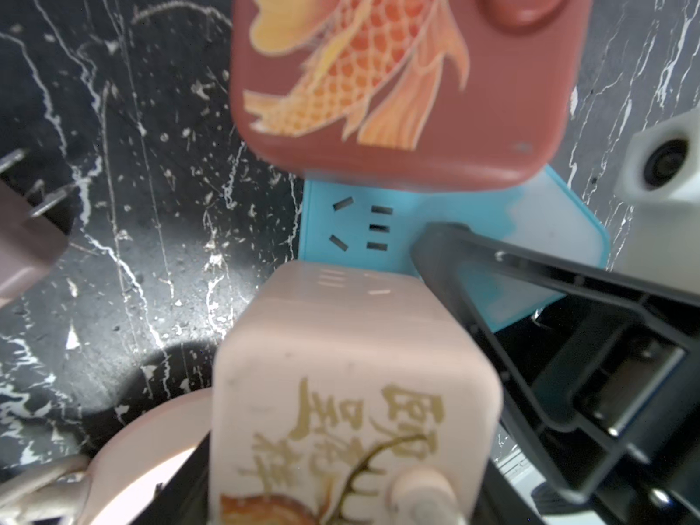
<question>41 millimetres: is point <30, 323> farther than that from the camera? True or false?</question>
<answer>true</answer>
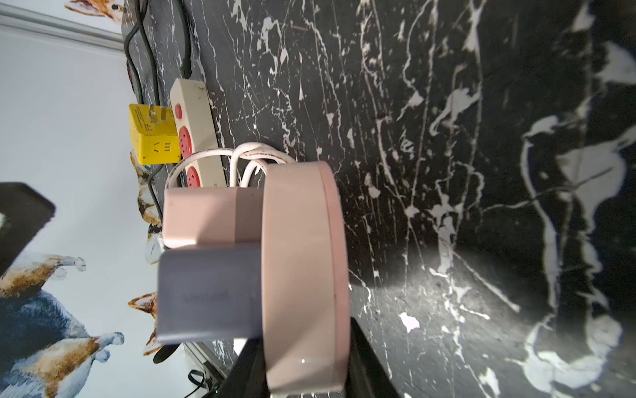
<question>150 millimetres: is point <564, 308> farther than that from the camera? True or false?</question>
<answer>false</answer>
